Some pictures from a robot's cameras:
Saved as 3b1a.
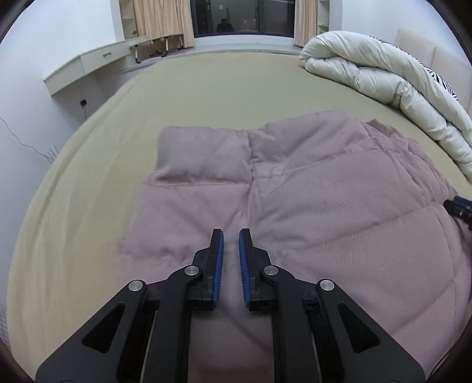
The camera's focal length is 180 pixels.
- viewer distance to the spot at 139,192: 18.1 cm
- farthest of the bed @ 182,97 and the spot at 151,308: the bed @ 182,97
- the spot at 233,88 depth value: 38.3 cm
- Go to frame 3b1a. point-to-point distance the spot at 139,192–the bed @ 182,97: 28.4 cm
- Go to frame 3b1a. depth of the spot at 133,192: 18.7 cm
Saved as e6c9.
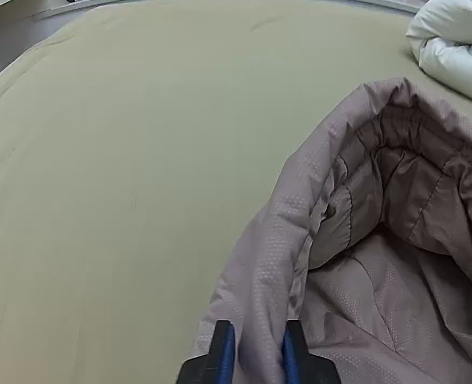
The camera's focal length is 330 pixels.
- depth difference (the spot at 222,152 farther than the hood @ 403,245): 5.9 cm
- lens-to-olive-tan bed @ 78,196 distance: 21.1 cm
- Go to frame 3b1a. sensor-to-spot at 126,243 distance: 14.2 cm
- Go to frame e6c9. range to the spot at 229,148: 24.6 cm
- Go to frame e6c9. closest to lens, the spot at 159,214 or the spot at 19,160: the spot at 159,214
